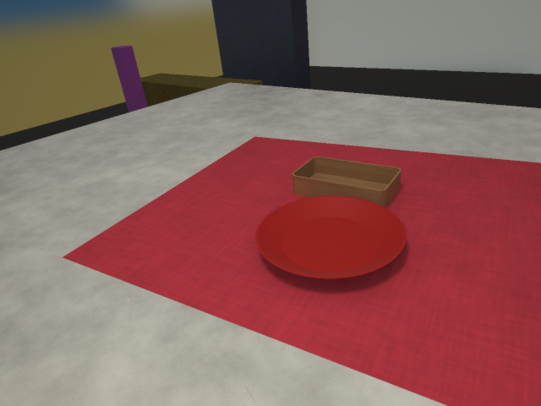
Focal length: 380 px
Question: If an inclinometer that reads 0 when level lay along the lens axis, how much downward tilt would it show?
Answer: 28°

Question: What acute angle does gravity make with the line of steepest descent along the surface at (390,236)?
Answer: 60°

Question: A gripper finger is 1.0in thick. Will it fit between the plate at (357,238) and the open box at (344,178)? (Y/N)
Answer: N

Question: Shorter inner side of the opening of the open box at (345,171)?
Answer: 2.8in

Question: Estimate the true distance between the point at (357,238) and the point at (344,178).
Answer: 6.4in

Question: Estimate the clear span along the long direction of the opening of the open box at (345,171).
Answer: 5.1in

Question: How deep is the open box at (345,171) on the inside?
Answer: 1.0in

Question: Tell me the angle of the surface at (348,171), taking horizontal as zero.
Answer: 90°

